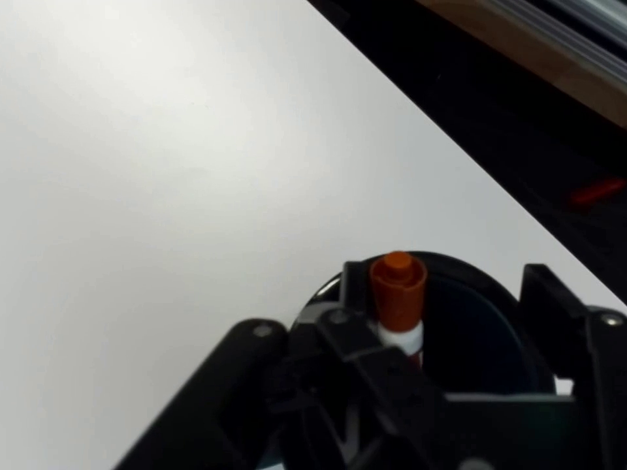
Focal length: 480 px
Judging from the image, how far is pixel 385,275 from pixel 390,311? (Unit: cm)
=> 1.3 cm
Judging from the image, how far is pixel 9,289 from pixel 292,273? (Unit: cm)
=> 13.5 cm
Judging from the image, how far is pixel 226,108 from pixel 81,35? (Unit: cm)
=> 8.7 cm
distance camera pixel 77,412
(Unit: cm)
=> 23.3 cm
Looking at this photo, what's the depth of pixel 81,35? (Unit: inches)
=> 10.9 in
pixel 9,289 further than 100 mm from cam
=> yes
